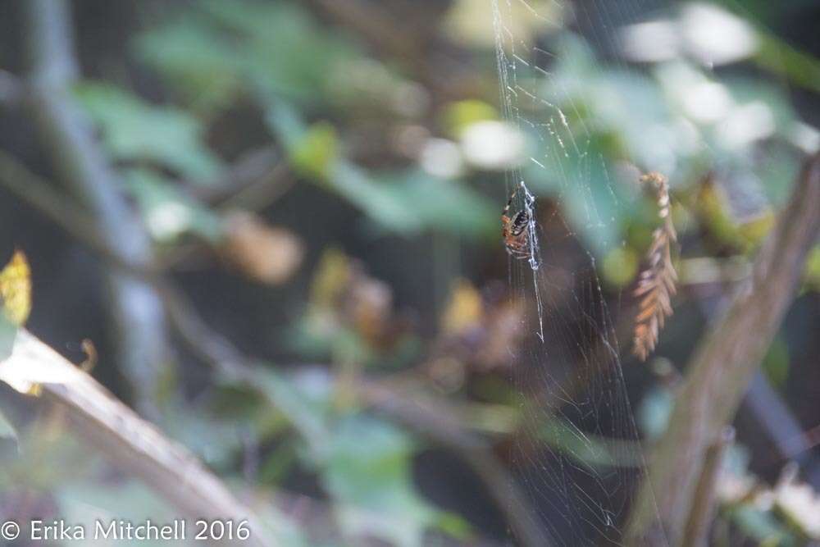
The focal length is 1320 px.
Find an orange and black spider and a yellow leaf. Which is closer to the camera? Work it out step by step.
Orange and black spider: at (516, 231), depth ≈ 35.2 cm
Yellow leaf: at (462, 308), depth ≈ 47.8 cm
Depths: 35.2 < 47.8
Closer to the camera: orange and black spider
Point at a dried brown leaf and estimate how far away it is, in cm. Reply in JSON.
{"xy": [655, 275], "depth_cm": 32.5}
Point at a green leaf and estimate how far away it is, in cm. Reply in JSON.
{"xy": [339, 170], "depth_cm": 46.8}
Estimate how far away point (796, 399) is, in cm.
44.0
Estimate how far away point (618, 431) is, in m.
0.333
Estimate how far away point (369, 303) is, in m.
0.484
